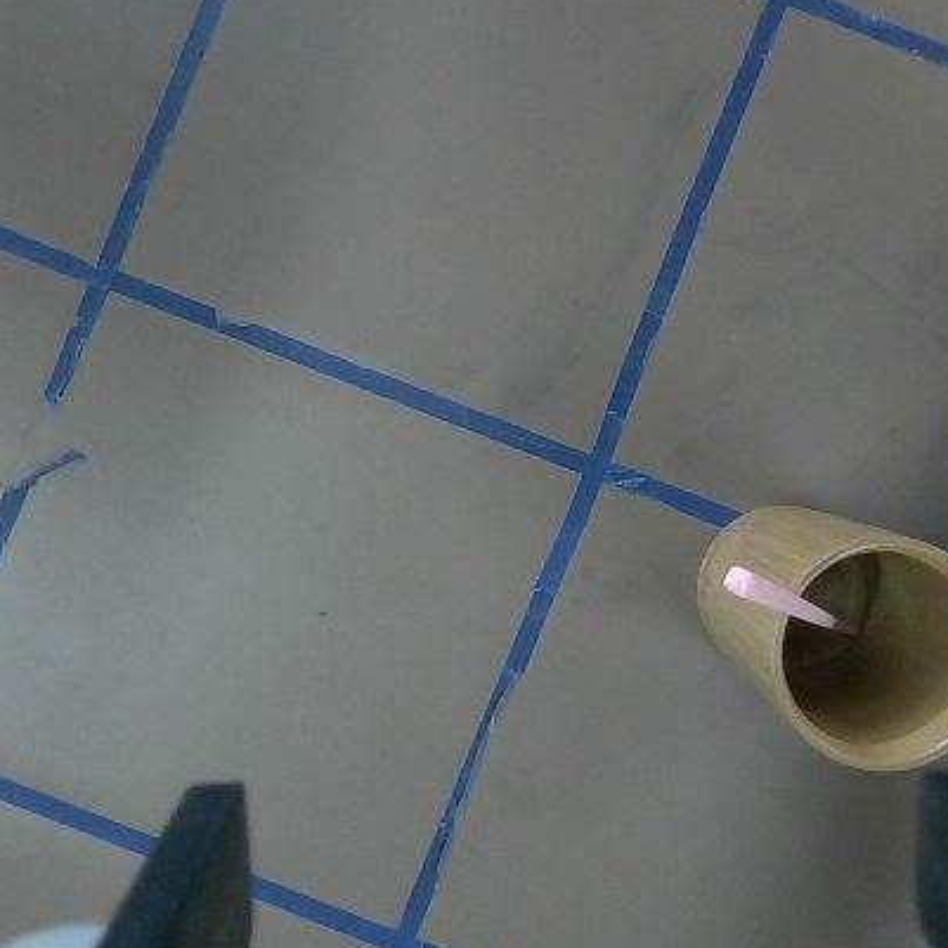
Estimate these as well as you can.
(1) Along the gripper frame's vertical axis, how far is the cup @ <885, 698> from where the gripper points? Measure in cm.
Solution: down: 9.0 centimetres
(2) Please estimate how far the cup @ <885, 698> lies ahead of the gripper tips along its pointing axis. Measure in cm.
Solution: 27.0 centimetres
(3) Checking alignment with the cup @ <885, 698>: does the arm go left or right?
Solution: right
